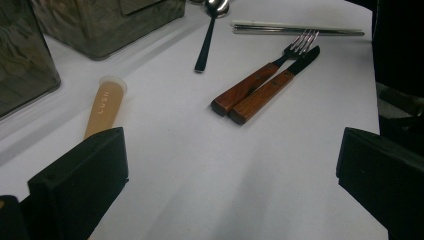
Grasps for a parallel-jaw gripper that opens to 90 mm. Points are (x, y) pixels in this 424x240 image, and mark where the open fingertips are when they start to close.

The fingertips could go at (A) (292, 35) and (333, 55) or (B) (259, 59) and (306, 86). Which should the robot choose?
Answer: B

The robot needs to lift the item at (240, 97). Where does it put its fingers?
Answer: [[264, 62], [299, 84]]

